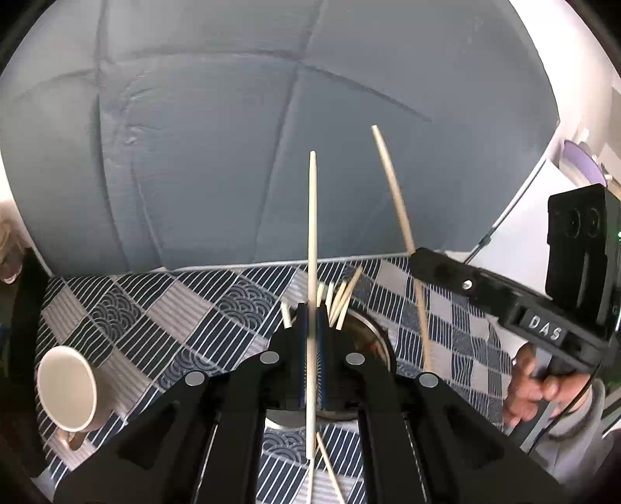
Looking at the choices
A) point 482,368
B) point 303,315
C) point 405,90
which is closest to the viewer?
point 303,315

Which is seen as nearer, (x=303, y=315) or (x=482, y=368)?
(x=303, y=315)

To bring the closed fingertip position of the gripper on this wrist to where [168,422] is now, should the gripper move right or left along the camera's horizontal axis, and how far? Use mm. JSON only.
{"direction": "left", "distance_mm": 42}

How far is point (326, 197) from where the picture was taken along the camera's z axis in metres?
0.33

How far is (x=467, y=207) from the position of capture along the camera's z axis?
19.38 inches

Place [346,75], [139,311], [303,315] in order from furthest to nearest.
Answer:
[139,311]
[346,75]
[303,315]

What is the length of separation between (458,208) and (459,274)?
0.46 m

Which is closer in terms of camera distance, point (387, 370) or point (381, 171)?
point (387, 370)

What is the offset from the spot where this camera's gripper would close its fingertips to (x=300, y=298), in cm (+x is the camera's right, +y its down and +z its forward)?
(-1.5, 4.0, 26.2)

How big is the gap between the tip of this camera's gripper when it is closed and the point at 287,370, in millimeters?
55

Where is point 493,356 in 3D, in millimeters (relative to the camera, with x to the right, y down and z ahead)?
(485, 274, 445)

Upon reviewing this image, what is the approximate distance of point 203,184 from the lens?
24.6 cm

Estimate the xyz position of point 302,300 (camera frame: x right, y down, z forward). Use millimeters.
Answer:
(-12, 79, 391)

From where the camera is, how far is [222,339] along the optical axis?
0.990ft

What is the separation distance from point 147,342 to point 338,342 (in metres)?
0.30

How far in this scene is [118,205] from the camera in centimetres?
21.5

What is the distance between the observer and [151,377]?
0.23 m

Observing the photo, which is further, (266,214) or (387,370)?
(266,214)

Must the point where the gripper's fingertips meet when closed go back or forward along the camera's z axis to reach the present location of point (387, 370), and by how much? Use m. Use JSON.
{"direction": "back", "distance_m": 0.059}

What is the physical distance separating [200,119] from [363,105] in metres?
0.18

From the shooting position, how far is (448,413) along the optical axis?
0.05 metres

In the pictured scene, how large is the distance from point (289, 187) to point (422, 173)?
0.739ft

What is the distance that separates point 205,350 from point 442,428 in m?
0.31

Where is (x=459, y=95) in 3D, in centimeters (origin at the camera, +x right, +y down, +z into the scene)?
(21.8, -22.9, 23.9)

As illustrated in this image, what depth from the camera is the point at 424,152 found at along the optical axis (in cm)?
31.1

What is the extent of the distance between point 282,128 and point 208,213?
0.459ft

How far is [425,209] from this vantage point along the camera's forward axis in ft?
1.44
